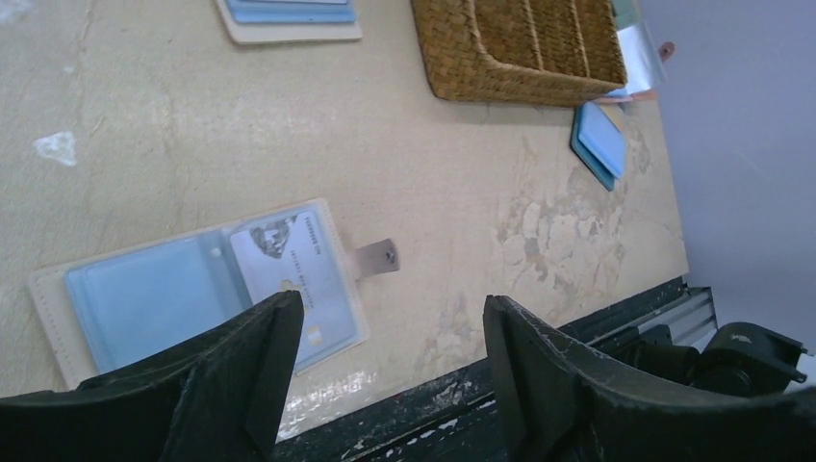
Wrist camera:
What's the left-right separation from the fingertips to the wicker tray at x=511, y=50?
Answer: From here, 9.9 centimeters right.
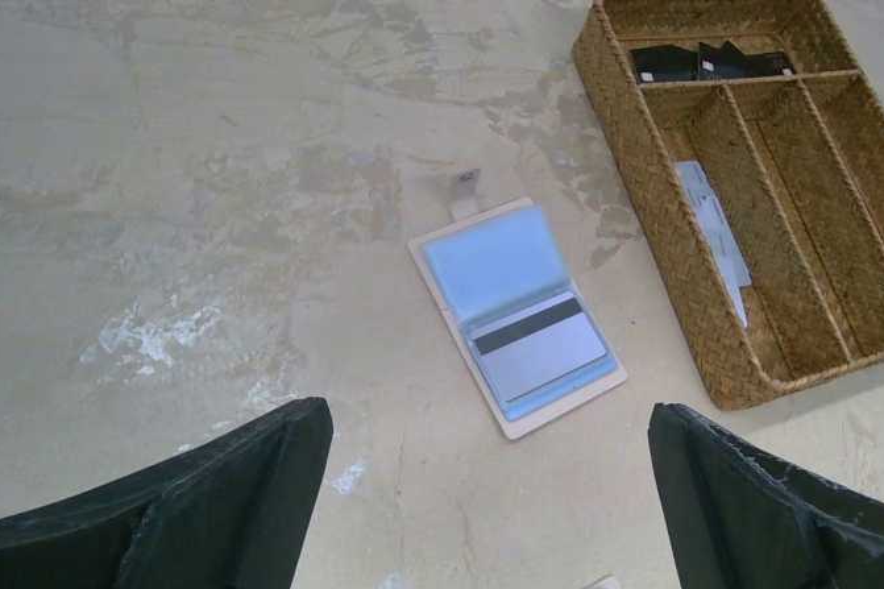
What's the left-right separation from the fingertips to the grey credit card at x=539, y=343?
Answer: From here, 2.3 centimeters right.
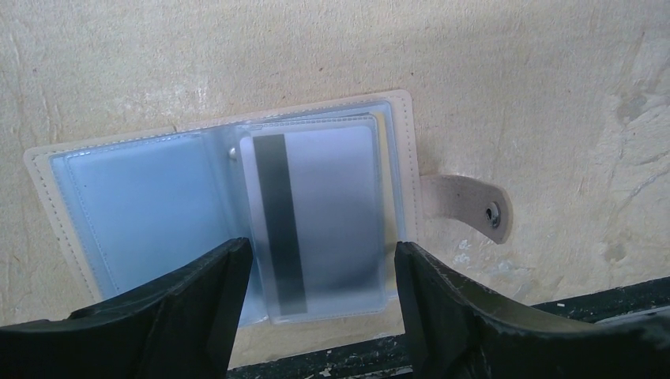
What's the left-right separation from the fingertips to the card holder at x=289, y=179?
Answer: From here, 1.4 centimeters left.
